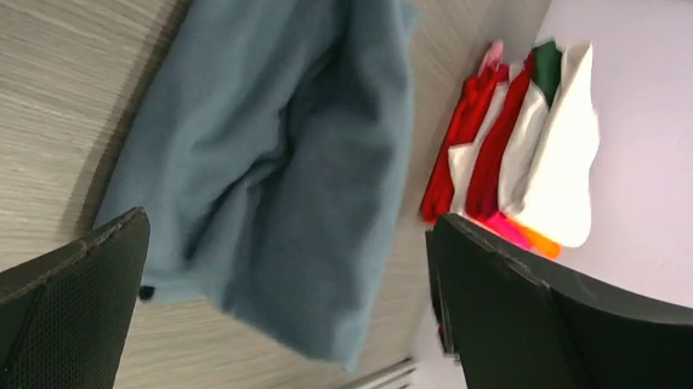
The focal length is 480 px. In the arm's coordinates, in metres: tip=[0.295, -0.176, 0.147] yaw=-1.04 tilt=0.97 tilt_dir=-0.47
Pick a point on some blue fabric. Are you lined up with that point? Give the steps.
Blue fabric: at (265, 155)
Where the gripper would land, going straight down: (83, 129)
Offset right in the picture ~ 0.087 m
Offset up in the picture ~ -0.032 m
Picture right, in the arm's axes = (cos(yaw), sin(yaw)) = (cos(-1.04), sin(-1.04)) = (0.506, -0.862)
Picture up, in the arm's axes = (-sin(yaw), cos(yaw)) = (0.862, 0.506)
Move = offset right * picture right + offset up * picture up = 0.087 * (0.506, -0.862) + (-0.032) * (0.862, 0.506) = (0.016, -0.091) m
New position = tip + move = (0.295, -0.176) + (0.016, -0.091) = (0.311, -0.267) m
Length of the move = sqrt(0.016**2 + (-0.091)**2) = 0.092 m
Lined up (within 0.02 m)? 0.092 >= 0.02, so no
